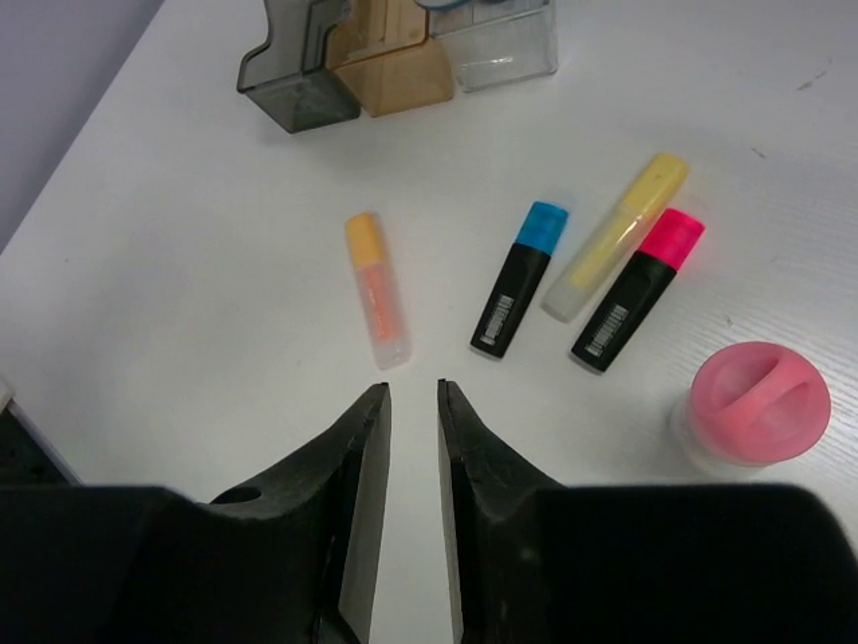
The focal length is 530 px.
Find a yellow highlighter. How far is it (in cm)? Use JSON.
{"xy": [660, 181], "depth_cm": 31.7}
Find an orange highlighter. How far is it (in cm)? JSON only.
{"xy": [373, 271], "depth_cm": 37.7}
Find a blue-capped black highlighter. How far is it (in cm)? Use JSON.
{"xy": [528, 258], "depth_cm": 33.7}
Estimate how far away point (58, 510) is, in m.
0.033
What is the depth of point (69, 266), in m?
0.534
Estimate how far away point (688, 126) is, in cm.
33.8
